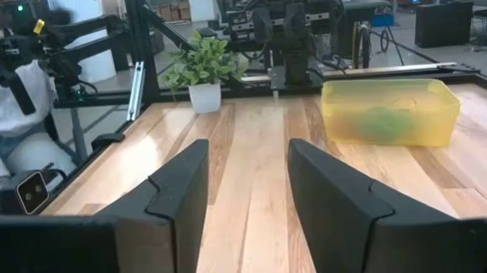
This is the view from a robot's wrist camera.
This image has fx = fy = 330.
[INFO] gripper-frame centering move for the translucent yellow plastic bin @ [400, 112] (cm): right: 24.8, then down: 12.7
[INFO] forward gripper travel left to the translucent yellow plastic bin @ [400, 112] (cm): 32.8
